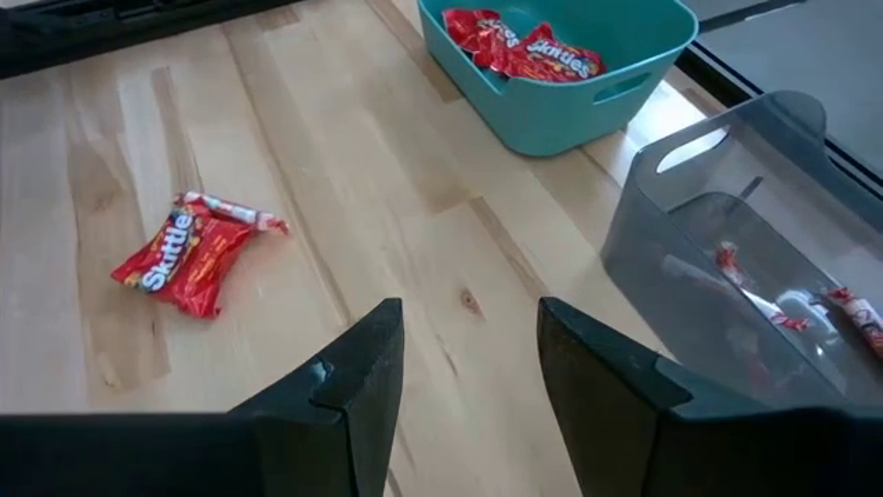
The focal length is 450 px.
Q1. Say the depth of the red packet at (549, 61). Use a full sentence.
A1. The distance between the lens and the red packet at (549, 61) is 36.4 cm.

Q2. whats the distance to the grey bin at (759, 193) from the gripper fingers
Use a full sentence.
A2. Distance from the claw tips to the grey bin is estimated at 29.5 cm.

Q3. I need to center on the red packet at (549, 61). Shift left or right? Use a full sentence.
A3. For alignment with the red packet at (549, 61), the direction of travel is right.

Q4. Where is the red packet at (549, 61) vertically relative to where my hand is pointing, in the wrist camera image? Use a full sentence.
A4. In the gripper's frame, the red packet at (549, 61) sits relative to its pointing line, up or down, at 6.9 cm up.

